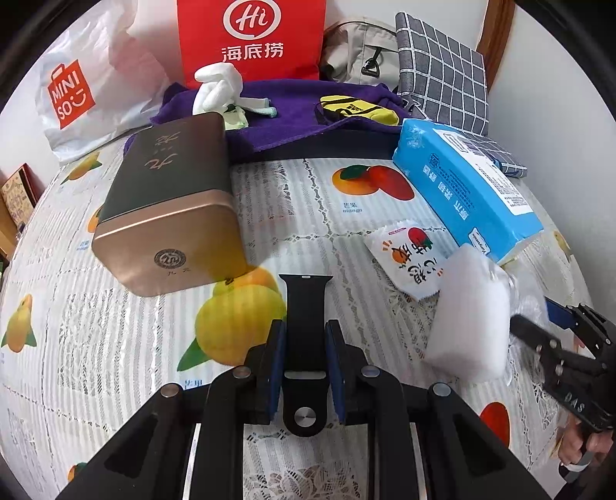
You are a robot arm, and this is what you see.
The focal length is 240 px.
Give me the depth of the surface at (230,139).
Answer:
Around 17.5cm
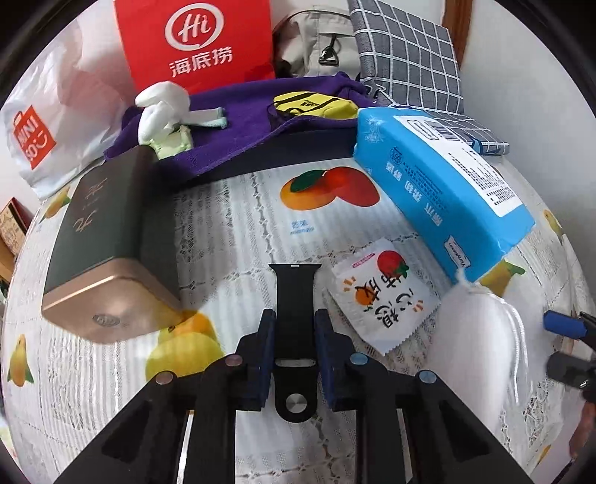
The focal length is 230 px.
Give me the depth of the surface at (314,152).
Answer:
Around 19.4cm
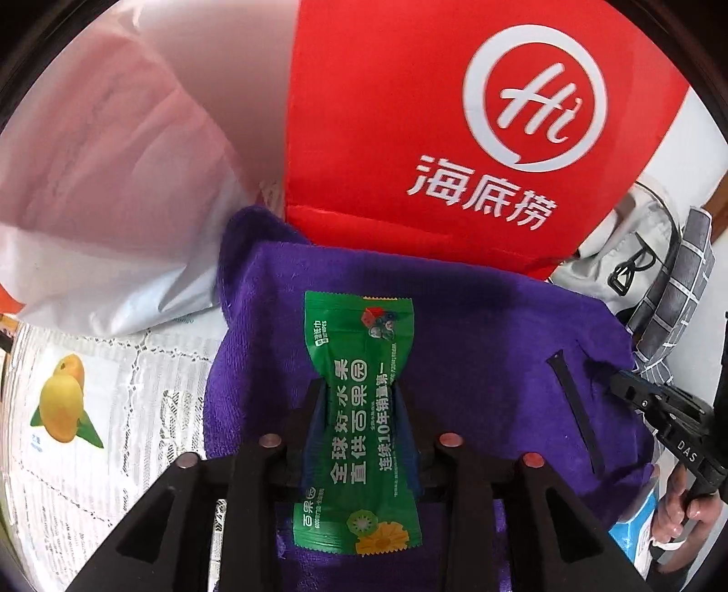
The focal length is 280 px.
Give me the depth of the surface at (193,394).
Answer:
Around 13.7cm
